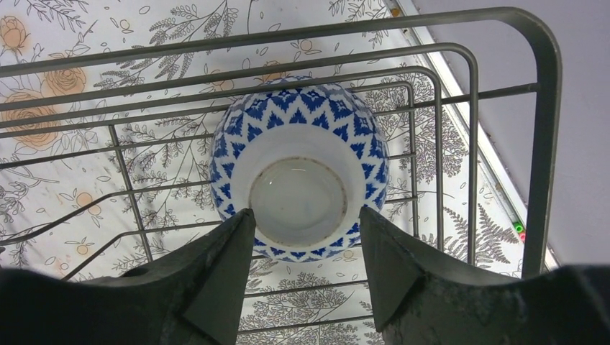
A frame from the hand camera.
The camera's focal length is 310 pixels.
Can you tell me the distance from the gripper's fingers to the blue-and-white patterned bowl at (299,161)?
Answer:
I estimate 25 millimeters.
